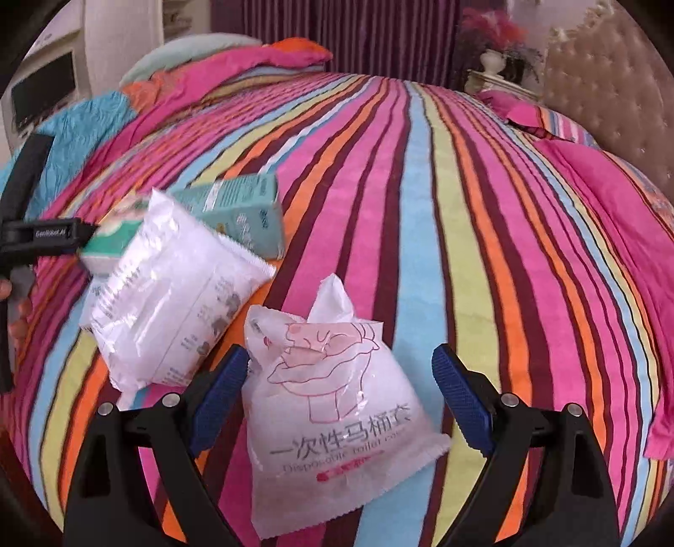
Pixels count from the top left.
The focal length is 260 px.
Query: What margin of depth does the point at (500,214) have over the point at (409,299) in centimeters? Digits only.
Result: 7.0
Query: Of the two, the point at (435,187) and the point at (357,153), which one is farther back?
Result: point at (357,153)
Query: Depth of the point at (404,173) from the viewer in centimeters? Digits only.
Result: 26.4
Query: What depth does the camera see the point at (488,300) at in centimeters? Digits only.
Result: 16.1
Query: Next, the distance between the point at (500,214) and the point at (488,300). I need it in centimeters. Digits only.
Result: 12.5
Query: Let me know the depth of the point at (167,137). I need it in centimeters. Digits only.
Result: 38.3
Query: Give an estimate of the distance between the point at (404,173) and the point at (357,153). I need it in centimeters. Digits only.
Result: 6.8
